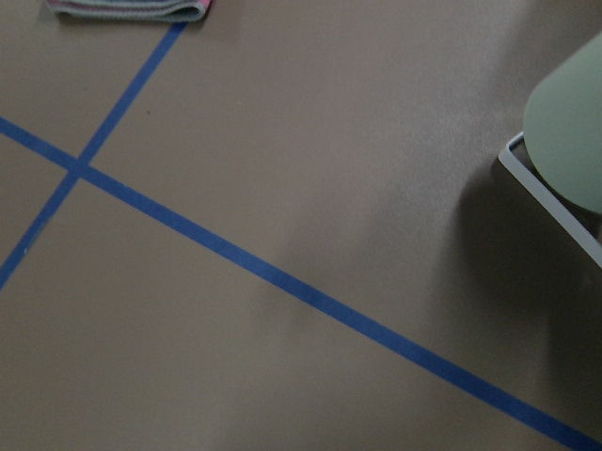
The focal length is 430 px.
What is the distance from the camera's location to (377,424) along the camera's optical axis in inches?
9.28

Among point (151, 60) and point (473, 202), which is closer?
point (473, 202)

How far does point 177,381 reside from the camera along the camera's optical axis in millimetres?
252

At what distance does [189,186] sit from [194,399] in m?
0.130

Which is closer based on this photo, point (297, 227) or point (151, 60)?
point (297, 227)

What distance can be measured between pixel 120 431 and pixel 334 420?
0.403 feet

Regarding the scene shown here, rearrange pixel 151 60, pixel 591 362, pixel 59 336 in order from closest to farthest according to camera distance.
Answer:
pixel 591 362 → pixel 59 336 → pixel 151 60

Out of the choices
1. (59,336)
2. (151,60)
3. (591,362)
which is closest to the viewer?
(591,362)

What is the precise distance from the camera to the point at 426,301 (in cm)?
24.8

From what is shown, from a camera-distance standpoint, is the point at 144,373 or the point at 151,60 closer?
the point at 144,373

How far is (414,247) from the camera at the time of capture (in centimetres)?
25.6

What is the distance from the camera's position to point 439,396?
0.236m

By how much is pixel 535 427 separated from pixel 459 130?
173mm

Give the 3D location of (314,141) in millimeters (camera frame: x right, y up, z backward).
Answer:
(9, 53, -279)

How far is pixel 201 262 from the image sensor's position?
268 millimetres

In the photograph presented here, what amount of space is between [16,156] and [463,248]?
30.2 centimetres

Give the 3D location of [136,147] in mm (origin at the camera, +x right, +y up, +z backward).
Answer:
(-110, 52, -291)

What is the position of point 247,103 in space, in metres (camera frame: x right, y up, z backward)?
(-0.036, 0.081, -0.290)

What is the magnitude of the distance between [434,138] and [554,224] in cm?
8.6

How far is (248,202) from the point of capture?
27.4 centimetres

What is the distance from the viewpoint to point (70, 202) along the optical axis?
28.7cm

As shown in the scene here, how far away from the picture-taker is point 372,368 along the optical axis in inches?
9.56

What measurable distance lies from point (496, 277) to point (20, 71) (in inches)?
13.96
